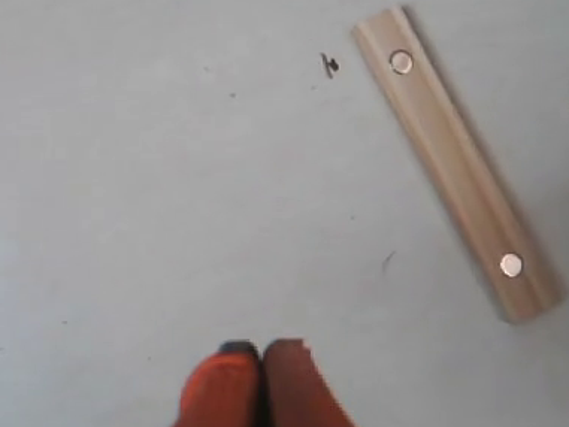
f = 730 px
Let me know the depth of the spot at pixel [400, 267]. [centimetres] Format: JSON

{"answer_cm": 24.5}

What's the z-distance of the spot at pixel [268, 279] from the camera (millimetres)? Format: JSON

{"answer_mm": 241}

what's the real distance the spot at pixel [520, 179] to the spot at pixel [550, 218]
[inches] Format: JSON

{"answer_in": 0.6}

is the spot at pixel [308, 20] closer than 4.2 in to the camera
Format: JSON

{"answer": false}

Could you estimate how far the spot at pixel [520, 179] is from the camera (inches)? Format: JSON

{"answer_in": 9.8}

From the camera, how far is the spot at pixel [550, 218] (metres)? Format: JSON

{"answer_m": 0.251}

